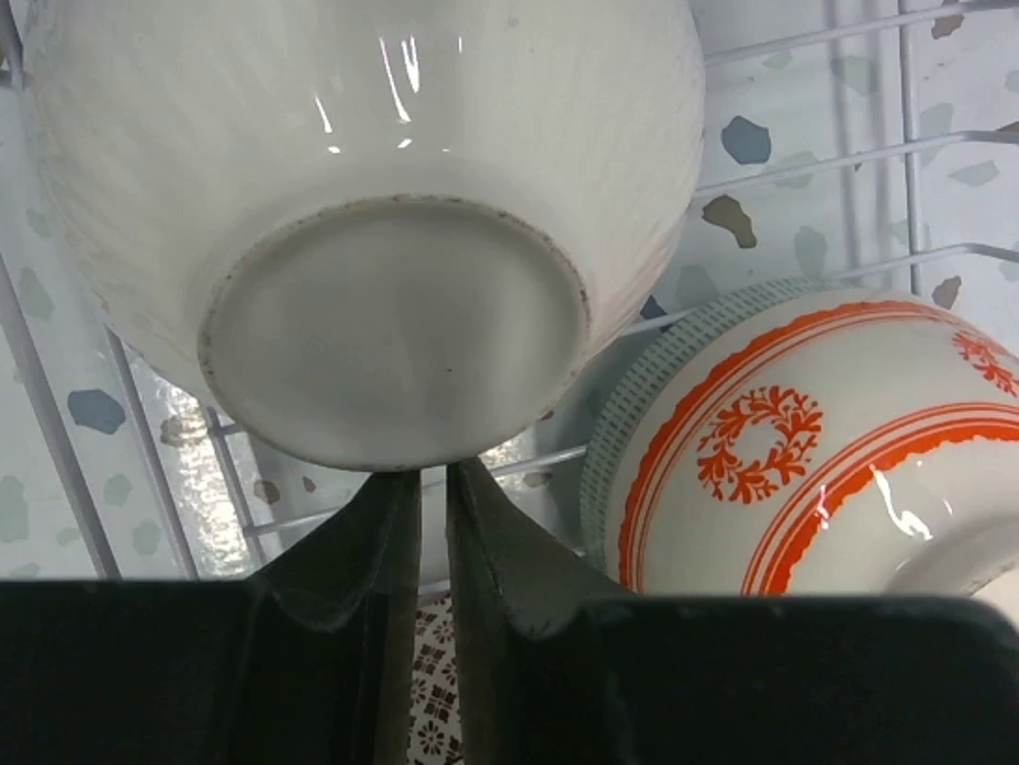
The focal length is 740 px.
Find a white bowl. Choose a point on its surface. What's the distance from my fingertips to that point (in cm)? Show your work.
Where the fingertips would meet: pixel (429, 460), depth: about 14.9 cm
White bowl: pixel (370, 159), depth: about 8.7 cm
Forward = object depth - fingertip depth = 8.7 - 14.9 = -6.2 cm
Right of the fingertips: about -0.6 cm
Down from the fingertips: about -4.3 cm
Distance = sqrt(forward^2 + right^2 + down^2) = sqrt((-6.2)^2 + (-0.6)^2 + (-4.3)^2) = 7.6 cm
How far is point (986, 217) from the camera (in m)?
0.22
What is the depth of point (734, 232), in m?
0.21
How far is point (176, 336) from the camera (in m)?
0.10
